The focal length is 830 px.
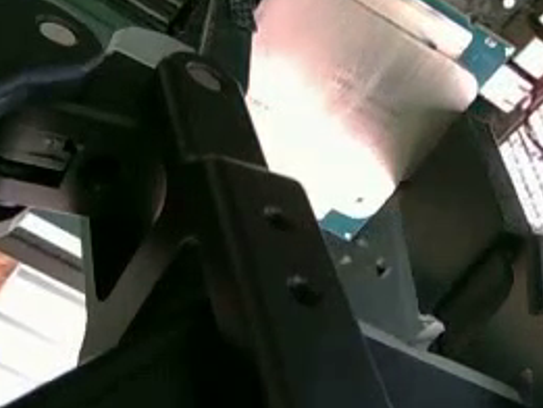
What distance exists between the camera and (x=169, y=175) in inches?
3.92

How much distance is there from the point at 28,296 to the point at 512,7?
32.6 cm

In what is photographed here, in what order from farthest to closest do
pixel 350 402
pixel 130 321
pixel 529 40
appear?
pixel 529 40 → pixel 130 321 → pixel 350 402

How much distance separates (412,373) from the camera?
9.0cm

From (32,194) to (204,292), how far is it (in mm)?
33

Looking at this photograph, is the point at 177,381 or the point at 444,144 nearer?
the point at 177,381

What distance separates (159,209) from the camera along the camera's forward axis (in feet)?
0.34

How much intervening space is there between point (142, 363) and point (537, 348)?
0.05 meters

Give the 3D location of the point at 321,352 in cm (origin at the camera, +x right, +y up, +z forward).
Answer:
(0.5, -1.3, 7.6)

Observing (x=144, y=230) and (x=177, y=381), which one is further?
(x=144, y=230)

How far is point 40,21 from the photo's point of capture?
10.7 cm

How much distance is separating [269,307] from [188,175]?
24 mm

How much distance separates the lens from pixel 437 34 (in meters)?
0.14

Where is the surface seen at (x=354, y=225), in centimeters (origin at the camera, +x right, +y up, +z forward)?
(1.7, -0.4, 17.2)

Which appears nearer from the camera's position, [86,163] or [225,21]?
[86,163]

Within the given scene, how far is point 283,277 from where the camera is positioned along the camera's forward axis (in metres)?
0.08

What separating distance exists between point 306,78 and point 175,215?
0.206 ft

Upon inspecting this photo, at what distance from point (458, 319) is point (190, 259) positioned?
0.06m

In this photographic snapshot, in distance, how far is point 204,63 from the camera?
117 mm

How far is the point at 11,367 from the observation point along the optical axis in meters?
0.54

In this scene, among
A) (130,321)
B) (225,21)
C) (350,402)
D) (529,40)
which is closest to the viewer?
(350,402)

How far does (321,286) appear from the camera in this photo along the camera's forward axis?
0.09 m

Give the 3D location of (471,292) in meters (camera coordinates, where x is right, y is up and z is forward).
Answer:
(0.032, -0.014, 0.131)
